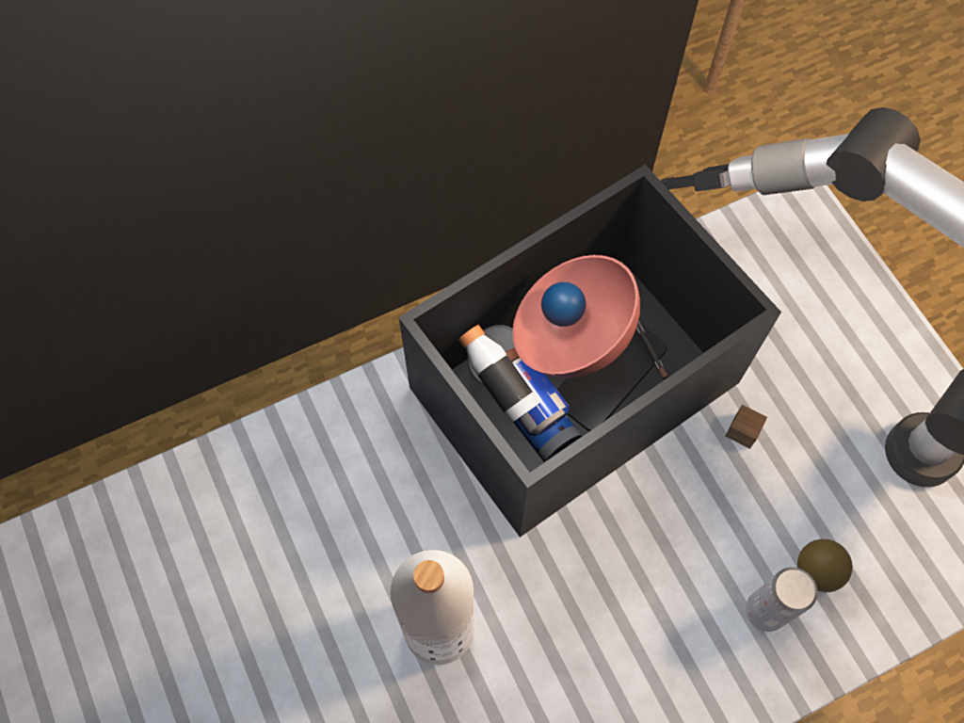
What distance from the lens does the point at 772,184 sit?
1253 mm

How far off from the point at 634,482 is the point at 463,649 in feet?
1.05

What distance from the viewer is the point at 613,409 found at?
1.36m

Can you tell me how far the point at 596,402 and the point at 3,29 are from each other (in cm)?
83.1

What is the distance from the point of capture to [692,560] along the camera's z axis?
1.34 metres

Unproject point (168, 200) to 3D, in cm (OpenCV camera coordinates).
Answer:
(-46.5, -23.9, 153.6)

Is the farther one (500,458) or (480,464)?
(480,464)

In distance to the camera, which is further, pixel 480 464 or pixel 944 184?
pixel 480 464

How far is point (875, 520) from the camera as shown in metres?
1.37

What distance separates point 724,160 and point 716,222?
838 millimetres

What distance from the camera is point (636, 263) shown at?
1486mm

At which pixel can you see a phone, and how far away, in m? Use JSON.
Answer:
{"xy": [609, 383], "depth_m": 1.370}

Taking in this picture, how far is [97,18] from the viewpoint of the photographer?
1.20m

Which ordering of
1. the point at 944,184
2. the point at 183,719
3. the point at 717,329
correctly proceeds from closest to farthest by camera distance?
the point at 944,184 → the point at 183,719 → the point at 717,329

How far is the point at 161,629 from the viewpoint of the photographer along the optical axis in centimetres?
130.6

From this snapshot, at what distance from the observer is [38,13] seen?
116.0cm

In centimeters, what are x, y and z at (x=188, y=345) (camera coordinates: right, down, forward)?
(-54.1, -3.0, 191.4)

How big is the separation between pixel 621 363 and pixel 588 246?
166 mm

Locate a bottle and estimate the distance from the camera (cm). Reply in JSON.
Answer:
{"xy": [434, 605], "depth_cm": 105.1}
